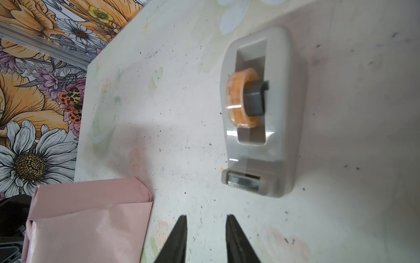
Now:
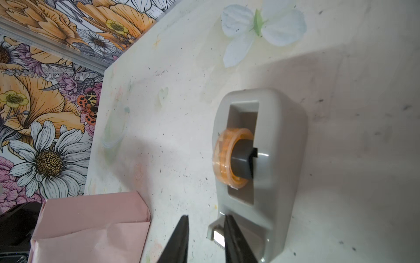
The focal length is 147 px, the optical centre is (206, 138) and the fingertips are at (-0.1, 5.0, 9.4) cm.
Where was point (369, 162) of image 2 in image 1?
[365, 89]
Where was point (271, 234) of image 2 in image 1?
[284, 166]
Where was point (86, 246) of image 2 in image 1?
[88, 227]
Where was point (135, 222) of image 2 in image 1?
[137, 202]
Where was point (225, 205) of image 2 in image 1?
[237, 154]
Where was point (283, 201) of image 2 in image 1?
[292, 134]
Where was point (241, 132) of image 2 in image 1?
[249, 72]
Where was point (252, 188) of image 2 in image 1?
[264, 125]
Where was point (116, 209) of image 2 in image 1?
[115, 192]
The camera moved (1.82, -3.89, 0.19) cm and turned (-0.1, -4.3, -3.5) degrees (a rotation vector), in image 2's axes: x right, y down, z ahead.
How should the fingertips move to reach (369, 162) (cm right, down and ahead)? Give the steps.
In image 1: (365, 89)
Lens distortion: small
With the camera's turn undone = (365, 89) rotated by (0.1, 4.3, 3.5) degrees = (394, 95)
Parallax in y = 95 - 162 = -67 px
Pixels from centre = 95 - 138 = -43 px
Depth = (focal length * move down - pixels from centre * move ahead) / parallax = (147 * (-3.89) - (-43) * 0.19) / (-67) = (-571.83 - (-8.17)) / (-67) = -563.66 / (-67) = 8.4 cm
Right of the camera: about 9.4 cm
Down from the camera: about 1.2 cm
From the fingertips = (right, down, depth) - fingertips = (9.4, 1.2, 8.4) - (-0.1, 5.0, 9.4) = (9.5, -3.8, -1.0) cm
Between the fingers? no
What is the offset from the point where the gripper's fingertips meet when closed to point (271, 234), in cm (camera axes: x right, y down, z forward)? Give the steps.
In image 1: (284, 166)
Lens distortion: small, but non-square pixels can throw off triangulation
Depth by eye: about 10.0 cm
Right of the camera: about 4.5 cm
Down from the camera: about 6.0 cm
From the fingertips = (right, down, depth) - fingertips = (4.5, 6.0, 10.0) - (-0.1, 5.0, 9.4) = (4.6, 1.0, 0.6) cm
Between the fingers? maybe
